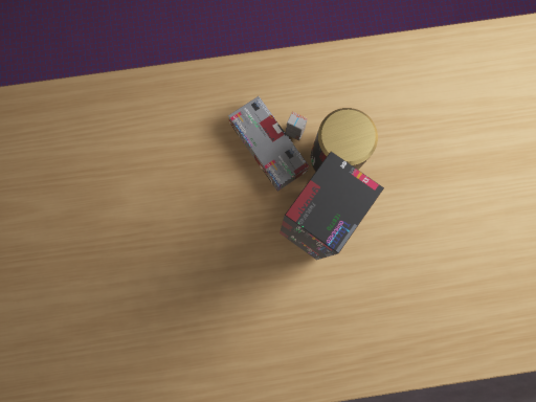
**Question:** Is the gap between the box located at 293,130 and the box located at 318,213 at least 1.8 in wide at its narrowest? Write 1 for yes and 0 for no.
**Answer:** 1

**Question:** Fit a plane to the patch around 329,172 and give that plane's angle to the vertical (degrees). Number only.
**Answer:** 90

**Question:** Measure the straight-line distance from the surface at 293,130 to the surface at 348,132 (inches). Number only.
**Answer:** 4.0

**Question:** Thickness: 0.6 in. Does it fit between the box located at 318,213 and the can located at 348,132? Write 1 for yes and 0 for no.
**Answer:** 1

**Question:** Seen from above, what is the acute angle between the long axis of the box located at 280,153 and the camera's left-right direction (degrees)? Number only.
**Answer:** 56

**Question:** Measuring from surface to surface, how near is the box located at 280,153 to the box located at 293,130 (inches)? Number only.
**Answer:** 0.2

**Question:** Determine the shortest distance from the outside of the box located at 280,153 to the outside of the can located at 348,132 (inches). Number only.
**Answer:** 0.4

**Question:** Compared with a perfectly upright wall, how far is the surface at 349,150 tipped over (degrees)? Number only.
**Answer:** 90

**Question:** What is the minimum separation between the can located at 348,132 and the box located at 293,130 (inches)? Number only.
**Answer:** 0.8

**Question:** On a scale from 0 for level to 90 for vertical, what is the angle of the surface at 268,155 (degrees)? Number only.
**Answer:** 0

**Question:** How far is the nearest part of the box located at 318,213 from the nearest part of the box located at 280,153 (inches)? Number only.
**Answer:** 1.0

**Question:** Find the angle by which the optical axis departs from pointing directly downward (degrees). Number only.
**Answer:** 9

